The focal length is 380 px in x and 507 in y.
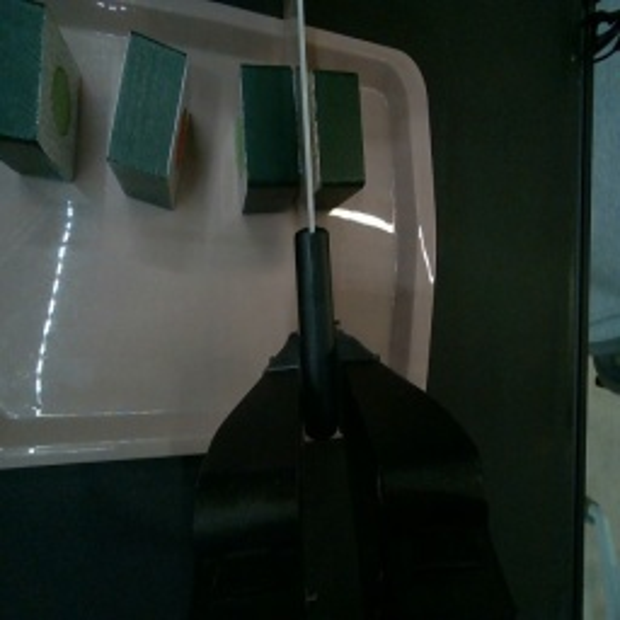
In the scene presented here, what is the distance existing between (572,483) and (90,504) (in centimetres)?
27.8

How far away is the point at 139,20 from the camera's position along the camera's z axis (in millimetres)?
150

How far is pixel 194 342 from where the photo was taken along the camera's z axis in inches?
6.33

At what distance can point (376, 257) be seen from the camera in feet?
0.639

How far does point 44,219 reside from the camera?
143mm

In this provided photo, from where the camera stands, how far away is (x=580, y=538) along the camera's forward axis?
9.73 inches

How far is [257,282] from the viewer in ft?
0.553

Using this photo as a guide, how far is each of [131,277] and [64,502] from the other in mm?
73

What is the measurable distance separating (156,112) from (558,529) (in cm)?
28.7

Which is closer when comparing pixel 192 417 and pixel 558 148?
pixel 192 417

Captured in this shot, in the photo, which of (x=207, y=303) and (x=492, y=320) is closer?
(x=207, y=303)

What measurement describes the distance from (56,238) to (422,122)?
170 millimetres

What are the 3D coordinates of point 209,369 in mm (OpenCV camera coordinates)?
(-44, 18, 163)

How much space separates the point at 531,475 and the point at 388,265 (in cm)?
14.2

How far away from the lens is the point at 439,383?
0.212 m

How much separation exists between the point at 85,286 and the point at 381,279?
0.438 ft

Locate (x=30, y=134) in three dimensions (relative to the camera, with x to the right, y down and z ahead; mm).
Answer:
(-84, -40, 112)

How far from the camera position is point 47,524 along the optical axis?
0.487 ft

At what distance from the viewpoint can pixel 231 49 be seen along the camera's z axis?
16.6 cm

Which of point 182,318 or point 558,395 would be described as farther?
point 558,395

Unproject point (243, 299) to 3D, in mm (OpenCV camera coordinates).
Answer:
(-30, -4, 167)
